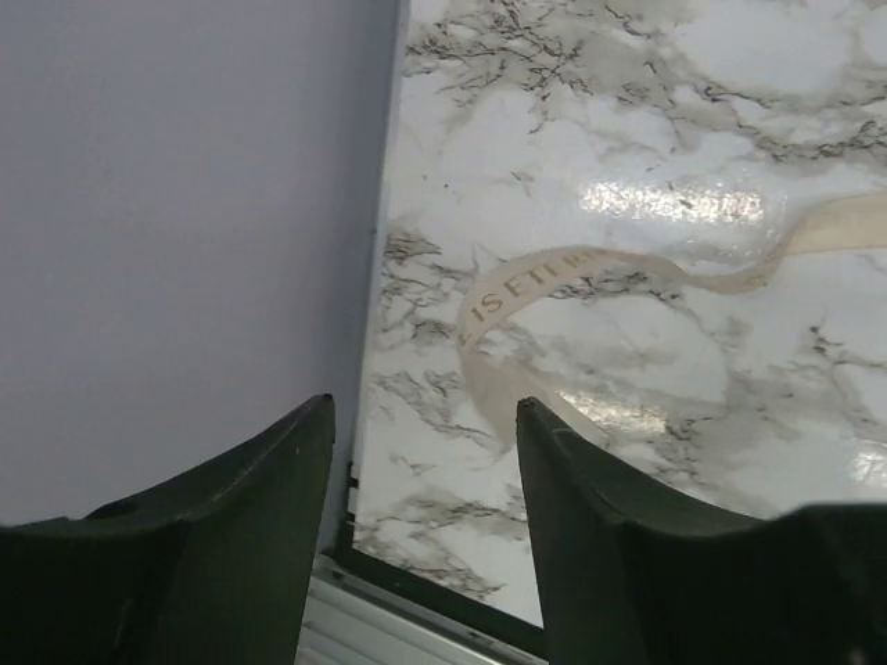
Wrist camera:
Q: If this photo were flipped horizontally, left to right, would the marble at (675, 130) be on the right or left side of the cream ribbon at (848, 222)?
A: right
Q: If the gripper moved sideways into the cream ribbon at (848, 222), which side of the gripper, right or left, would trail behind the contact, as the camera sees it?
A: left
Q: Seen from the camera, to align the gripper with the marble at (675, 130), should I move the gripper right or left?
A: right
